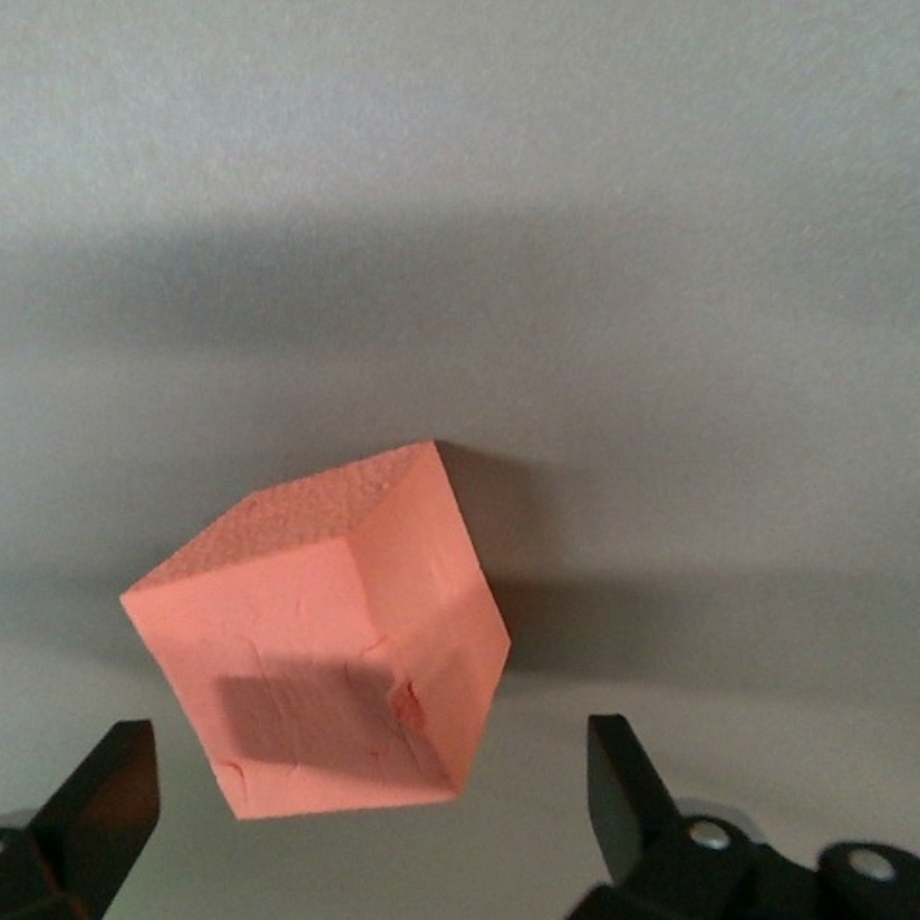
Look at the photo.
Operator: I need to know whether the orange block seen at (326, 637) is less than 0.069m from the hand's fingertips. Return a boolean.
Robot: True
